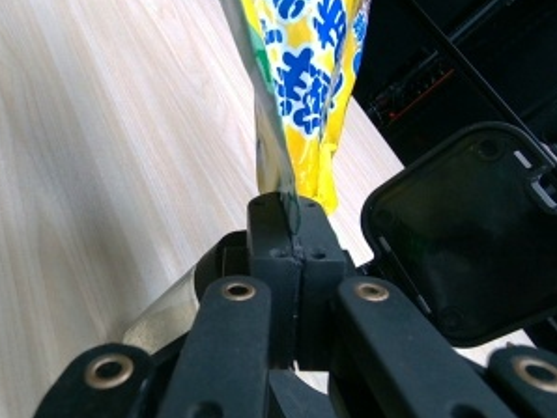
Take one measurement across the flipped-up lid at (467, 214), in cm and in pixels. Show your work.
Physical size ~ 7.2 cm
Edges: (426, 156), (541, 318)
Apparent size = sqrt((541 - 426)**2 + (318 - 156)**2) = 199 px
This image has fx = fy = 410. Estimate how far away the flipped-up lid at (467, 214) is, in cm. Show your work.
Depth = focal length * physical size / apparent size = 410 * 7.2 / 199 = 14.8 cm
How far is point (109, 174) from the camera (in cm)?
23.5
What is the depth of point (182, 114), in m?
0.319
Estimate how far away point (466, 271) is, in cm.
15.8
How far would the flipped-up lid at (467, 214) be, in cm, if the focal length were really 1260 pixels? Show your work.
Depth = focal length * physical size / apparent size = 1260 * 7.2 / 199 = 45.6 cm
